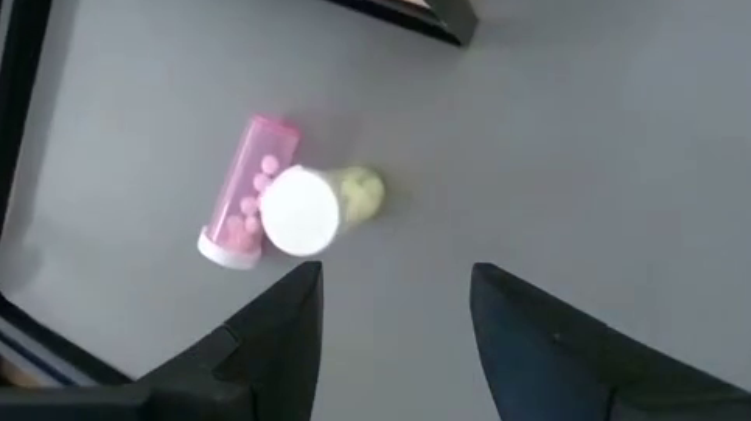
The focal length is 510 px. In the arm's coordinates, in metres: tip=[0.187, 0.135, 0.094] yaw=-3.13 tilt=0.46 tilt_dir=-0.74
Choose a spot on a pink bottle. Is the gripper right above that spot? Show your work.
Pink bottle: pixel (229, 244)
Going straight down, the gripper lands at: (461, 237)
Error right in the image ≈ -0.094 m
Error up in the image ≈ -0.005 m
Image right, in the arm's axes = (cos(yaw), sin(yaw)) = (cos(-3.13), sin(-3.13)) = (-1.000, -0.012)
Image up, in the arm's axes = (-sin(yaw), cos(yaw)) = (0.012, -1.000)
Move = error right × image right + error up × image up = -0.094 × (-1.000, -0.012) + (-0.005) × (0.012, -1.000) = (0.094, 0.006) m
New position = tip + move = (0.187, 0.135) + (0.094, 0.006) = (0.281, 0.141) m
Distance to move = √(0.094² + 0.006²) = 0.094 m
Lined up (within 0.02 m)? 0.094 ≥ 0.02, so no
